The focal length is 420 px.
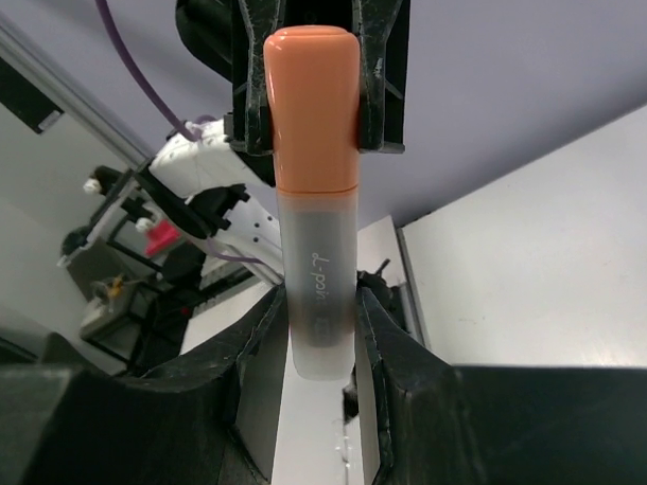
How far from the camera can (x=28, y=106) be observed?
0.801m

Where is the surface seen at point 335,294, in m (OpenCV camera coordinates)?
(0.004, 0.017, 0.136)

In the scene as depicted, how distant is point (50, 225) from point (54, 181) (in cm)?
32.0

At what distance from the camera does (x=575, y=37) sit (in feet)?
2.127

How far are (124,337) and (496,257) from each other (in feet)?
8.316

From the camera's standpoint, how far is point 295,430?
679 mm

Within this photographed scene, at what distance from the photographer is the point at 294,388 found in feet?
2.426

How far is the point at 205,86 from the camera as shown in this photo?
2.218ft

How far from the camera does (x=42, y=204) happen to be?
2.378 m

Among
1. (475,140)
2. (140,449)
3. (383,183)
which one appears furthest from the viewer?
(383,183)

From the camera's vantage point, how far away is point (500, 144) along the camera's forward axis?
0.770 meters

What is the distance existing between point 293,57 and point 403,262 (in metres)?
0.693

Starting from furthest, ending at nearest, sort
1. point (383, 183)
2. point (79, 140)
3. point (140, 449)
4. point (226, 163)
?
1. point (79, 140)
2. point (383, 183)
3. point (226, 163)
4. point (140, 449)

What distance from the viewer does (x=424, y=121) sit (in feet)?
2.427

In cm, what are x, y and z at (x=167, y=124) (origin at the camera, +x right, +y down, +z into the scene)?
(-26.9, -20.3, 72.1)

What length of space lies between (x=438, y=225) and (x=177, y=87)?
517 mm

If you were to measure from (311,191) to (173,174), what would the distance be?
14.97 inches

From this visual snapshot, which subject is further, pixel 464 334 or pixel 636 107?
pixel 636 107

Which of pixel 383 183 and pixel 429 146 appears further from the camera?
pixel 383 183

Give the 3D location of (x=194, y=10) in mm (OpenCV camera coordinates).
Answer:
(-77, -139, 249)

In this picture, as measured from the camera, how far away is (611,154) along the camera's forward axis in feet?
2.140

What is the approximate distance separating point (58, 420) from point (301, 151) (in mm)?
91

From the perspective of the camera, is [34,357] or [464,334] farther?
[34,357]
